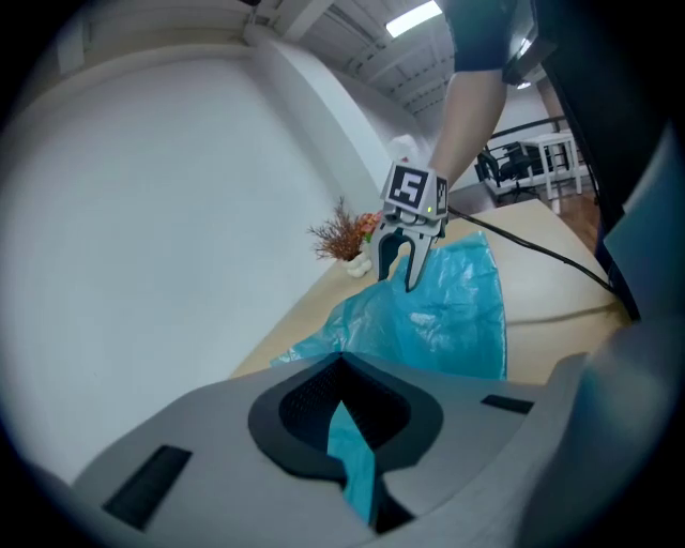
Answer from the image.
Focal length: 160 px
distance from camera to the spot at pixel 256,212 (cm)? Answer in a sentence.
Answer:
The spot at pixel 256,212 lies at roughly 72.5 cm from the camera.
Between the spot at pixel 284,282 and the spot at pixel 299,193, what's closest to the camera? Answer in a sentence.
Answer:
Between the spot at pixel 284,282 and the spot at pixel 299,193, the lens is nearest to the spot at pixel 284,282.
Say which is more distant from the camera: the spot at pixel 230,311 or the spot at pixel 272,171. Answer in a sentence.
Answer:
For the spot at pixel 230,311 versus the spot at pixel 272,171, the deeper object is the spot at pixel 272,171.
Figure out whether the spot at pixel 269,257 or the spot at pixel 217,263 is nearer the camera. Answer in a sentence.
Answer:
From the camera's viewpoint, the closer of the spot at pixel 217,263 and the spot at pixel 269,257 is the spot at pixel 217,263.
